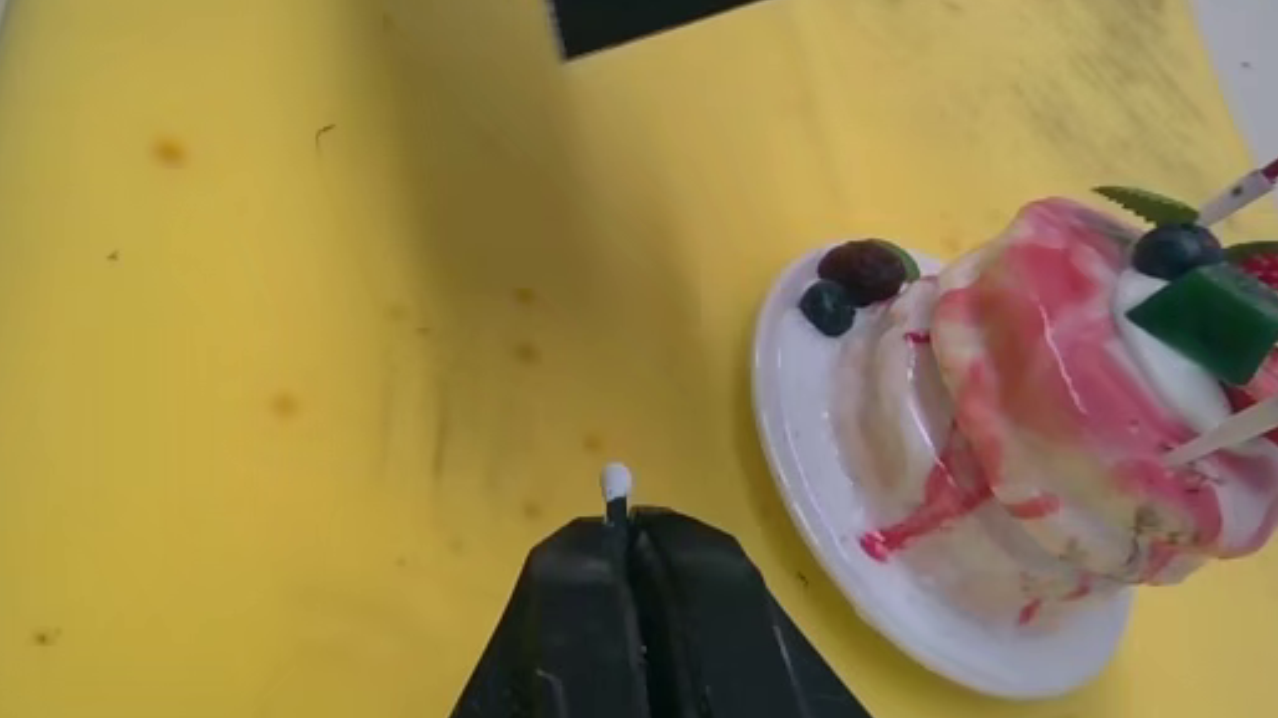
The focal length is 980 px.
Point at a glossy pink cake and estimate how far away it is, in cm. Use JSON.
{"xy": [1003, 423], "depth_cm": 18.7}
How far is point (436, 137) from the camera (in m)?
0.221
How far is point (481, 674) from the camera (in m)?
0.074
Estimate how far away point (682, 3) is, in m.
0.134
